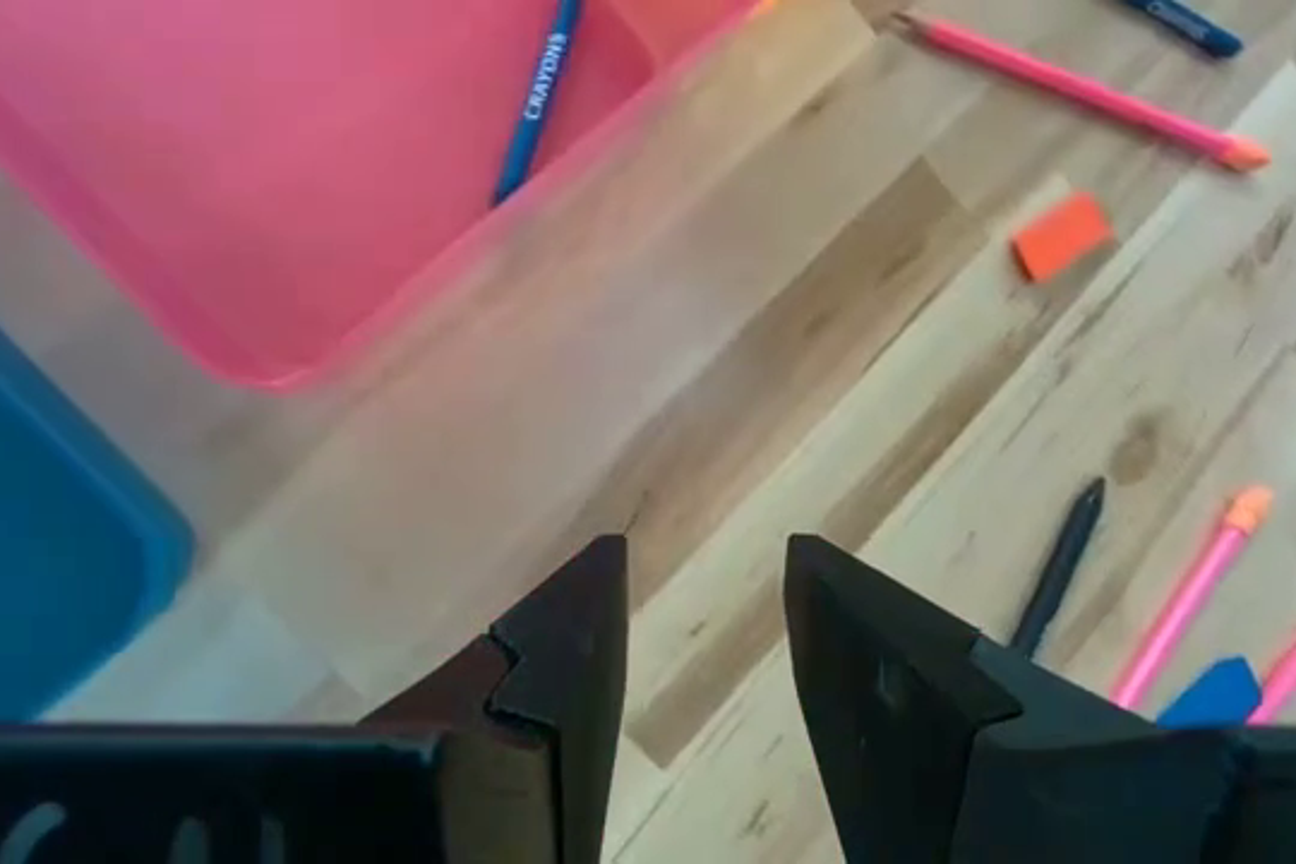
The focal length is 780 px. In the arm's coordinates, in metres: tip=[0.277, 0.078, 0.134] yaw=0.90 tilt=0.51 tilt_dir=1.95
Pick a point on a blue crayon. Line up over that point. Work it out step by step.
Blue crayon: pixel (538, 94)
Spot straight below the gripper: (557, 539)
Gap right in the image ≈ -0.009 m
Gap up in the image ≈ 0.143 m
Image right, in the arm's axes = (cos(yaw), sin(yaw)) = (cos(0.90), sin(0.90)) = (0.622, 0.783)
Image up, in the arm's axes = (-sin(yaw), cos(yaw)) = (-0.783, 0.622)
Move = gap right × image right + gap up × image up = -0.009 × (0.622, 0.783) + 0.143 × (-0.783, 0.622) = (-0.118, 0.082) m
Target = tip + move = (0.277, 0.078) + (-0.118, 0.082) = (0.159, 0.160) m
Distance to move = √((-0.118)² + 0.082²) = 0.144 m
Lined up before moving (within 0.02 m)? 0.144 ≥ 0.02, so no
